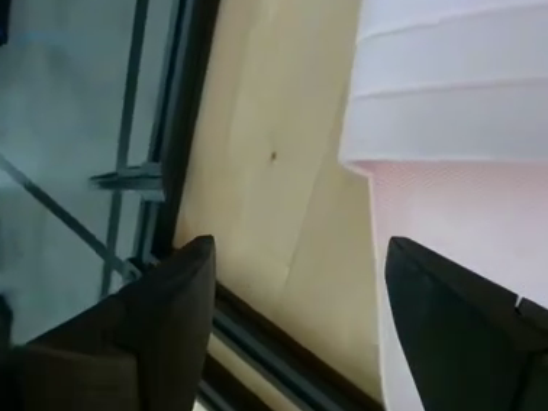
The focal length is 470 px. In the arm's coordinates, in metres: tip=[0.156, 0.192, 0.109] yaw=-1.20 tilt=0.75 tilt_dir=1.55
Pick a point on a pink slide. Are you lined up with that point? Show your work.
Pink slide: pixel (513, 28)
Where the gripper would land if it went straight down: (474, 202)
Error right in the image ≈ 0.027 m
Error up in the image ≈ 0.059 m
Image right, in the arm's axes = (cos(yaw), sin(yaw)) = (cos(-1.20), sin(-1.20)) = (0.362, -0.932)
Image up, in the arm's axes = (-sin(yaw), cos(yaw)) = (0.932, 0.362)
Move = error right × image right + error up × image up = 0.027 × (0.362, -0.932) + 0.059 × (0.932, 0.362) = (0.065, -0.004) m
Goal = tip + move = (0.156, 0.192) + (0.065, -0.004) = (0.221, 0.188) m
Length of the move = √(0.065² + (-0.004)²) = 0.065 m
Lined up (within 0.02 m)? 0.065 ≥ 0.02, so no
